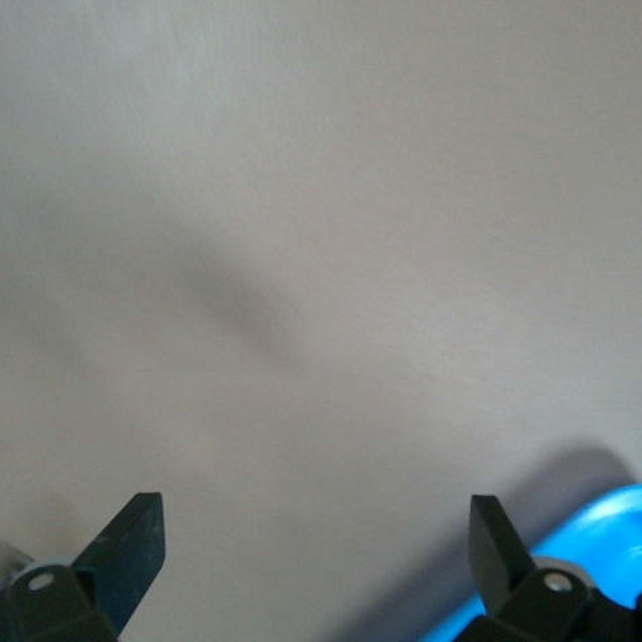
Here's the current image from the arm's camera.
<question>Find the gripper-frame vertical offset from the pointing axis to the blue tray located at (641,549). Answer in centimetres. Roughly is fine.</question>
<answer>Down 8 cm.</answer>
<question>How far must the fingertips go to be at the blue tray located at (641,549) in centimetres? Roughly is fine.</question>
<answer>23 cm.</answer>
